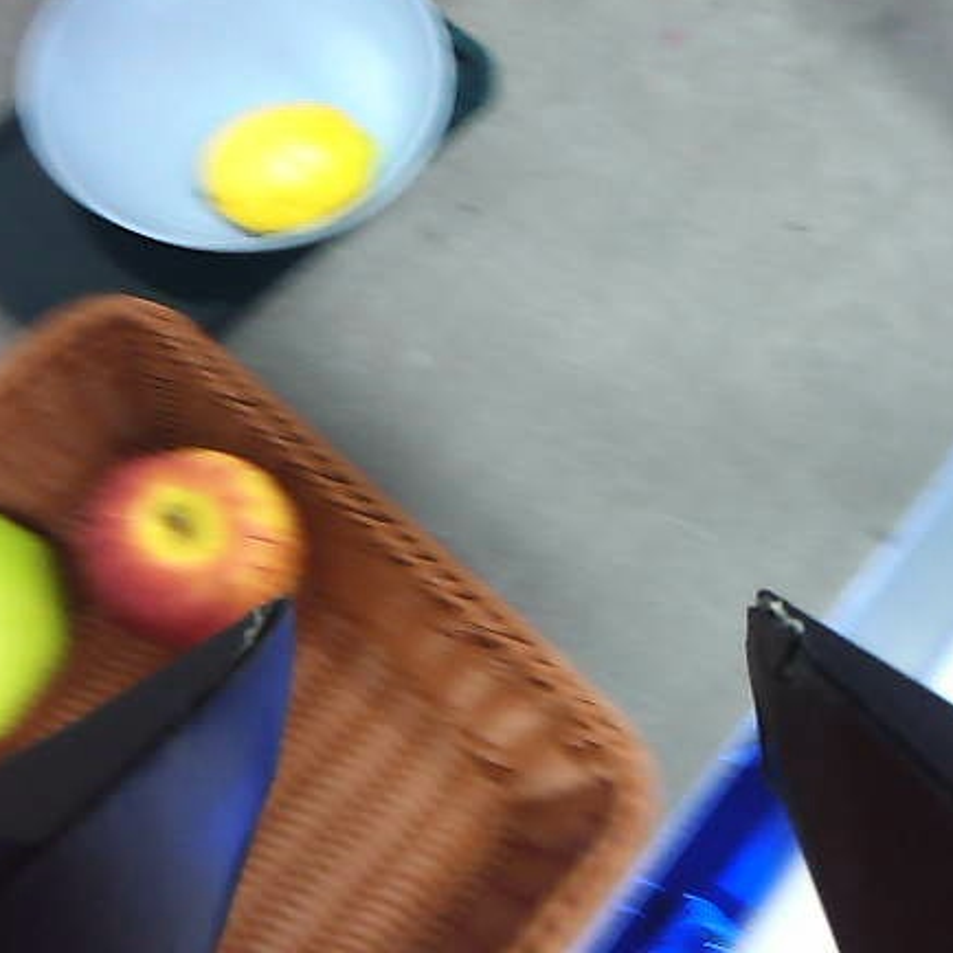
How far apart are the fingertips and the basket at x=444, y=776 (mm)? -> Around 279 millimeters, I'd say.
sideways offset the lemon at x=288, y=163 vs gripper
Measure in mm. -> I'd say 104 millimeters left.
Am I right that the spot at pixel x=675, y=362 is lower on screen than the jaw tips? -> No.
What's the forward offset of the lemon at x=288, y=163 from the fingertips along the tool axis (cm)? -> Approximately 34.1 centimeters.
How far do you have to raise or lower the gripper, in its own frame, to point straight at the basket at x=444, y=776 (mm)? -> It's 191 millimeters down in the gripper's frame.
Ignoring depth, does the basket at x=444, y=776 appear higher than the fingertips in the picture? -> No.
